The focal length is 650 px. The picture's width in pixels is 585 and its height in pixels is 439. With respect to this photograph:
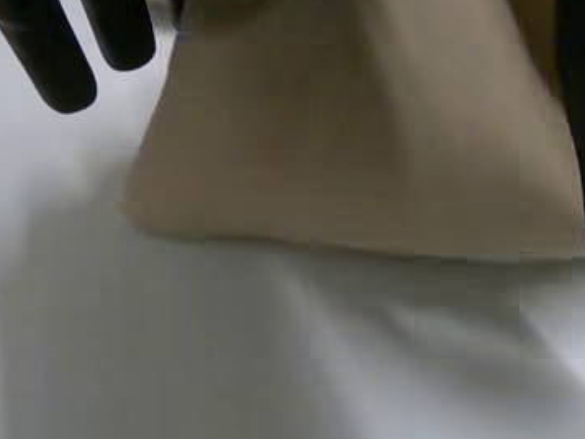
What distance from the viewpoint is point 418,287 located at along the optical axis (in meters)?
0.170

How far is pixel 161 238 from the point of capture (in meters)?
0.187

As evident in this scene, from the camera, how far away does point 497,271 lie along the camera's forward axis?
17.1 centimetres

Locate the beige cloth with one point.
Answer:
[359,113]

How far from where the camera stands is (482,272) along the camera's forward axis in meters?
0.171

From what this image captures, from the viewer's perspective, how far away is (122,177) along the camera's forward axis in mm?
204

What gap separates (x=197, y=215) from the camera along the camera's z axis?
175 mm
